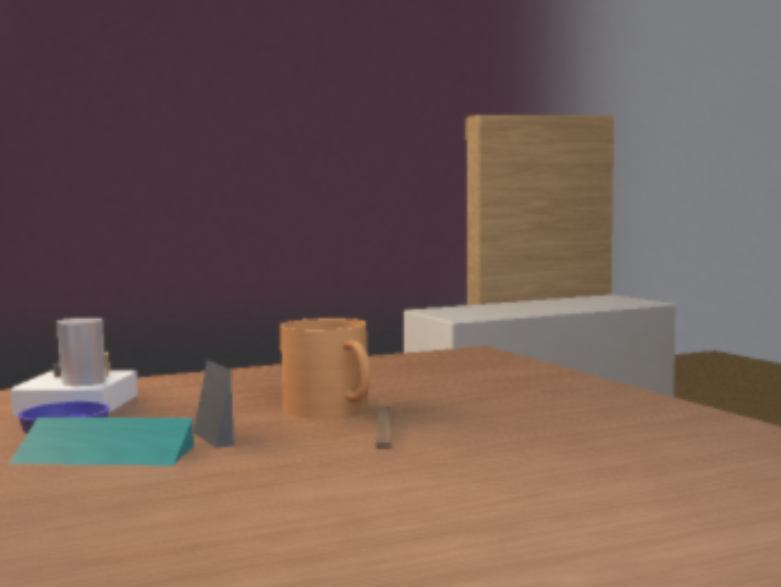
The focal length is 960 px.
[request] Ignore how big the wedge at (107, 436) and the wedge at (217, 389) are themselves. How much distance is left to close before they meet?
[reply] Approximately 0.015 meters
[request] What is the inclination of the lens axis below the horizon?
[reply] Approximately 6 deg
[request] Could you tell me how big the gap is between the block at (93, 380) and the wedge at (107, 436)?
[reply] Approximately 0.120 meters
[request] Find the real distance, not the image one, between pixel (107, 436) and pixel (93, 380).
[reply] Approximately 0.187 meters
